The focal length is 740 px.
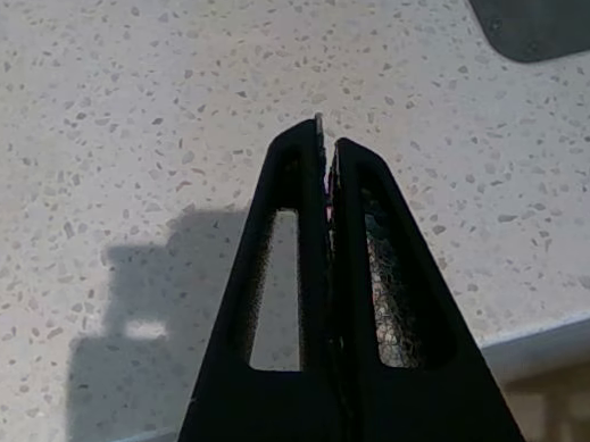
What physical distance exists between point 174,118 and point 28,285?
3.26 inches

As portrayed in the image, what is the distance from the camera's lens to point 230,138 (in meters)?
0.282

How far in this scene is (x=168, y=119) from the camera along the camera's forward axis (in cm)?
28.3

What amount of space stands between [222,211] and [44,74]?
9.3 cm

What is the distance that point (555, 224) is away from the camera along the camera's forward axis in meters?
0.274

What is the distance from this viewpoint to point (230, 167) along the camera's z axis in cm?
27.8

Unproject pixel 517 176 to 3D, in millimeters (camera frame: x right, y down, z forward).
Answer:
(83, -17, 280)

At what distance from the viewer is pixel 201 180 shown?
0.275 metres

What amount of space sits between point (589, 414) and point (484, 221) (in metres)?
0.843

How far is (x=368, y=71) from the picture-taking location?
0.294 m

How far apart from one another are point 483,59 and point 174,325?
0.526 feet

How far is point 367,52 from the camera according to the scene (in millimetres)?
297

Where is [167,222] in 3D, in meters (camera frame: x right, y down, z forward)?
(-0.047, 0.000, 0.269)

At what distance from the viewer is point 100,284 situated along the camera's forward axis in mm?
259

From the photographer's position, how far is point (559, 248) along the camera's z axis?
0.890 ft

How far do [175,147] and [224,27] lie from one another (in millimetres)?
57

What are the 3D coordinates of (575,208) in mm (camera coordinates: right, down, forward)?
(102, -5, 277)

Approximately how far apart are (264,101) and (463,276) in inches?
3.93
